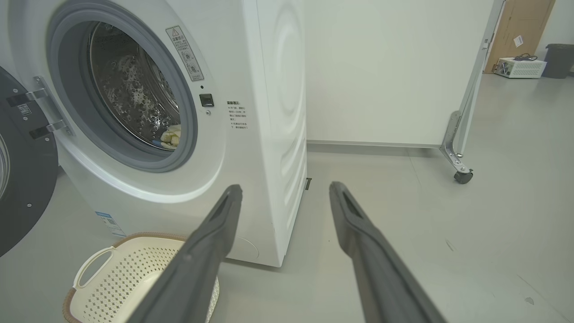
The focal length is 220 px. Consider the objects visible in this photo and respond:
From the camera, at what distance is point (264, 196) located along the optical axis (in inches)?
17.86

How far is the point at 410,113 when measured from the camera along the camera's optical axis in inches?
37.63

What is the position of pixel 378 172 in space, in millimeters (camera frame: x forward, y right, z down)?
(986, 406, 50)

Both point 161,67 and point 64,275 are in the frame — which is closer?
point 161,67

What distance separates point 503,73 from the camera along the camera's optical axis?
87.06 inches

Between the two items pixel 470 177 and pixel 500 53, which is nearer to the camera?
pixel 470 177

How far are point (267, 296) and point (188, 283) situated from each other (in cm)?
58.5

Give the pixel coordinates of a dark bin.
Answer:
(558, 58)

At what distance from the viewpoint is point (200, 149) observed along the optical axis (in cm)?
45.2

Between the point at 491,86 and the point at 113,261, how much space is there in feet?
9.31

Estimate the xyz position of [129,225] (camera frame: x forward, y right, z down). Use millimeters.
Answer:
(665, -475, 197)

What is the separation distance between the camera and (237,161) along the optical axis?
419 millimetres

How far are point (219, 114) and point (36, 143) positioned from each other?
0.43 meters

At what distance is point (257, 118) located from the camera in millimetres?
362

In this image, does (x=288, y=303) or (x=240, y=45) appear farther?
(x=288, y=303)

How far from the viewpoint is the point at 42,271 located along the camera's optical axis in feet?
2.19

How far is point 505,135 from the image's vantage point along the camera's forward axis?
3.834ft

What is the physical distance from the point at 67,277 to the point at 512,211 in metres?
1.46
